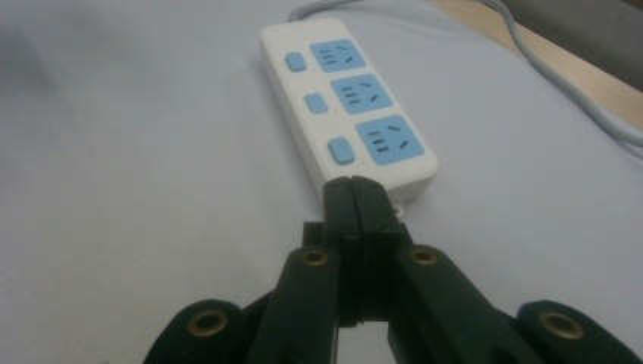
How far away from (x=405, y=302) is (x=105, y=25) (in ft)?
1.126

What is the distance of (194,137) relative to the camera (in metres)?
0.230

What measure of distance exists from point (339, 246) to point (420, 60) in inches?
10.54

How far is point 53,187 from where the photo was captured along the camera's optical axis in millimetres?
201

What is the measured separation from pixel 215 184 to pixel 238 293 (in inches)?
2.83

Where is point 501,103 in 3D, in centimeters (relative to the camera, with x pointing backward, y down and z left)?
(-27.8, -6.6, -15.3)

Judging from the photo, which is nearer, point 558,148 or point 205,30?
point 558,148

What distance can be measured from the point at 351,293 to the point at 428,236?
5.42 inches

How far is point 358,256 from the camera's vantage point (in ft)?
0.268

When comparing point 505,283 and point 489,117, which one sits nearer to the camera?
point 505,283

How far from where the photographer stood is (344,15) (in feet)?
1.079

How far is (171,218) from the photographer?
19.6cm

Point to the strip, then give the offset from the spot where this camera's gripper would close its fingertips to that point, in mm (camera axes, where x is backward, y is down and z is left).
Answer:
[349, 103], offset (-106, -58, -10)

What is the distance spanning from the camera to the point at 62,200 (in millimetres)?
196

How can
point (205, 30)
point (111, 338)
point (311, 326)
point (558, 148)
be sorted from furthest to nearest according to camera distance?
point (205, 30)
point (558, 148)
point (111, 338)
point (311, 326)

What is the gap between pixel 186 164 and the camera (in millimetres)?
218

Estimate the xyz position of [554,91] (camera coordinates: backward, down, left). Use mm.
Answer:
(-293, -81, -209)

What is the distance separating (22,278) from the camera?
0.562 ft
